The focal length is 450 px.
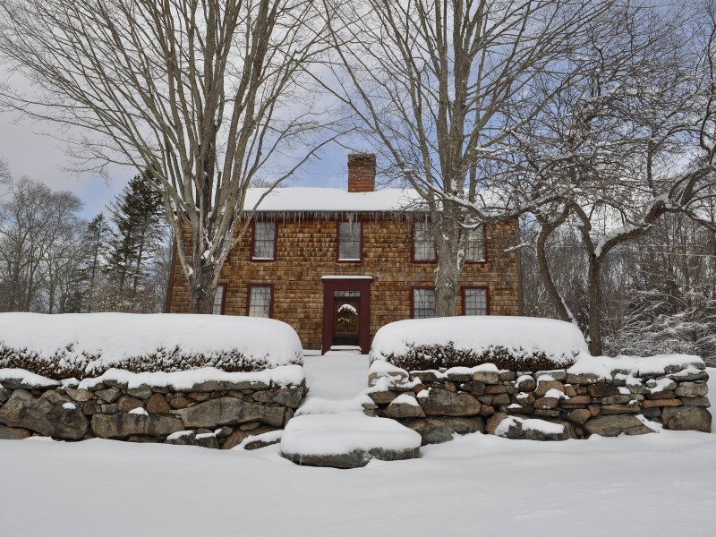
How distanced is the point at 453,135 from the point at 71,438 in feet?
25.8

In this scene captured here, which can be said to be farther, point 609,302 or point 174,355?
point 609,302

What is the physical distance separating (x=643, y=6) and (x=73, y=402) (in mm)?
9671

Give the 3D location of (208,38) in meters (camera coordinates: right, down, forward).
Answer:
(-2.58, -3.99, 7.72)

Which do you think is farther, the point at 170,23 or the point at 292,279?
the point at 292,279

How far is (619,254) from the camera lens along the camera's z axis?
15.7 metres

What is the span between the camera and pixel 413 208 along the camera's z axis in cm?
922

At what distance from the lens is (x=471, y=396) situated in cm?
526

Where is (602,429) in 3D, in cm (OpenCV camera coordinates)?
(283, 186, 516)

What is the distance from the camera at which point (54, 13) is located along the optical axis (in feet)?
26.5

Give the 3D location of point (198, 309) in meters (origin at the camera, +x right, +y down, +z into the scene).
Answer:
(-2.81, 0.72, 7.85)

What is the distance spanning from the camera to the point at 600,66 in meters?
6.59

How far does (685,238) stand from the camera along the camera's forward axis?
619 inches

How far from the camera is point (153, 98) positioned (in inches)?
315

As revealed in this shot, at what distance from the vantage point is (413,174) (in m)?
8.55

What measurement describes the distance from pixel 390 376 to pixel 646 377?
3.09m

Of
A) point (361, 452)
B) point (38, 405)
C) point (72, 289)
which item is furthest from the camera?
point (72, 289)

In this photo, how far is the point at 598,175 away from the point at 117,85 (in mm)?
8165

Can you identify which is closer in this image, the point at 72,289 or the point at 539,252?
the point at 539,252

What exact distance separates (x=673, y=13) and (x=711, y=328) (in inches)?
551

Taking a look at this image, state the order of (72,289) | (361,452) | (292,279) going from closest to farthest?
(361,452)
(292,279)
(72,289)

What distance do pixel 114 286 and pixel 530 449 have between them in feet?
68.7

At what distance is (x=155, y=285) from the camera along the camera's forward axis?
2433 cm
